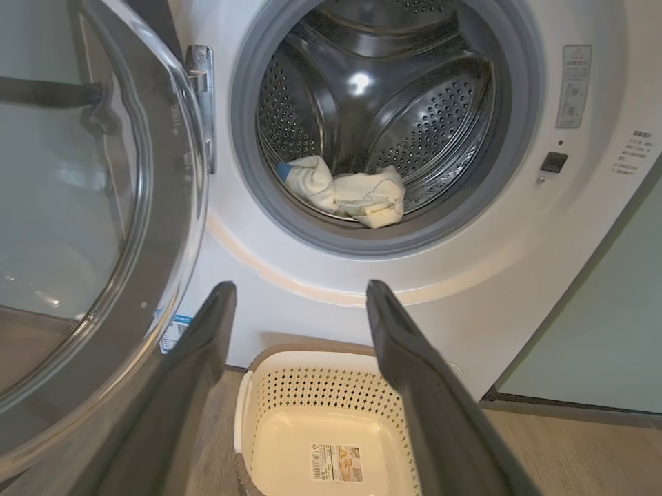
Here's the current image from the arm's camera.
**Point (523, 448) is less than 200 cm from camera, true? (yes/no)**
yes

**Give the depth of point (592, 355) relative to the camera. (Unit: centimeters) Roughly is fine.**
55 cm

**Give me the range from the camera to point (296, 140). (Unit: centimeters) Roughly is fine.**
47 cm

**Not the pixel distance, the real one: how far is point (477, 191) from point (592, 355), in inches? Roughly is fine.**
14 in

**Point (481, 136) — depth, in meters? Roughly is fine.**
0.40 m

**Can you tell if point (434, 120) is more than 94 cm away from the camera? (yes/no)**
no

